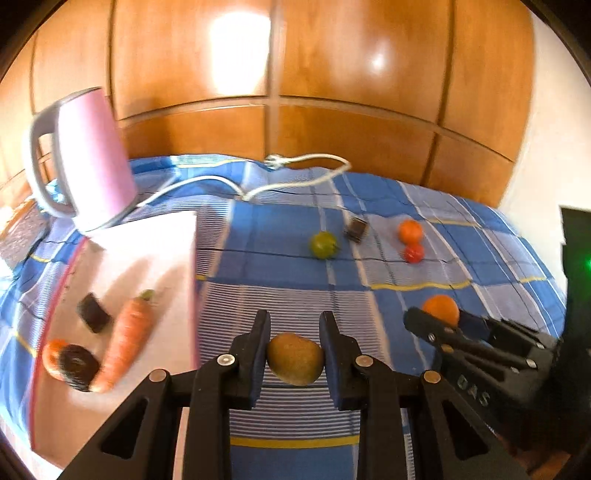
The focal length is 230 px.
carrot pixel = column 127, row 340
